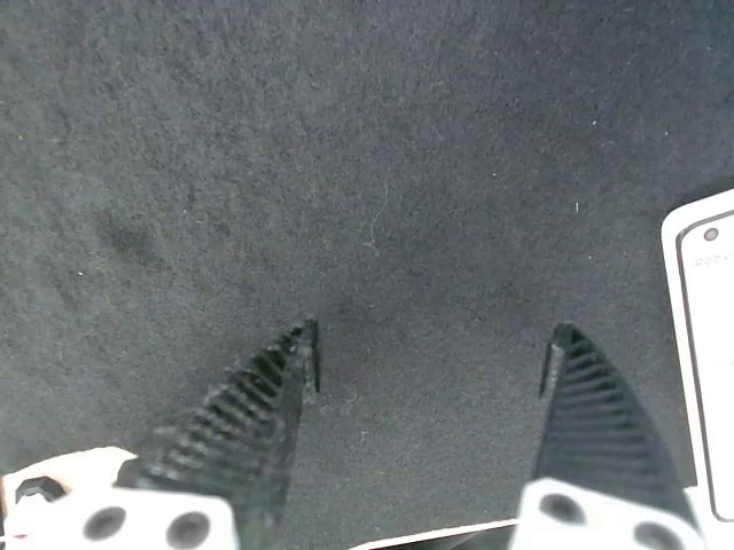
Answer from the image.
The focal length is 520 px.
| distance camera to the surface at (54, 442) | 23.5 centimetres |
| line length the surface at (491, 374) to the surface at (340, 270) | 7.5 centimetres |
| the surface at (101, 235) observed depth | 19.0 centimetres |
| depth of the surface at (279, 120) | 17.0 centimetres |
